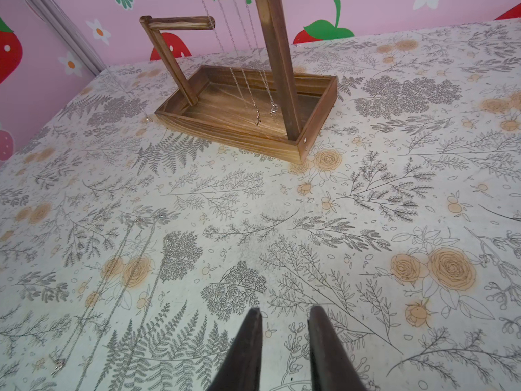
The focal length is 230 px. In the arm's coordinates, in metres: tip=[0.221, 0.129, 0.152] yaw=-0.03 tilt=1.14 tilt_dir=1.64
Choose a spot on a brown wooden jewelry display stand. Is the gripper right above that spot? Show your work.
Brown wooden jewelry display stand: at (205, 110)
Where the gripper would land: (317, 354)
Gap right in the picture: about -0.191 m
Gap up in the picture: about 0.381 m
Picture right, in the arm's axes = (cos(yaw), sin(yaw)) = (cos(-0.03), sin(-0.03)) = (1.000, -0.030)
Picture up, in the arm's axes = (-sin(yaw), cos(yaw)) = (0.030, 1.000)
Move = gap right * picture right + gap up * picture up = -0.191 * (1.000, -0.030) + 0.381 * (0.030, 1.000) = (-0.180, 0.387) m
New position = tip + move = (0.221, 0.129) + (-0.180, 0.387) = (0.041, 0.516) m
Distance to move = sqrt((-0.180)^2 + 0.387^2) = 0.427 m
Lined up (within 0.02 m)? 0.427 >= 0.02, so no
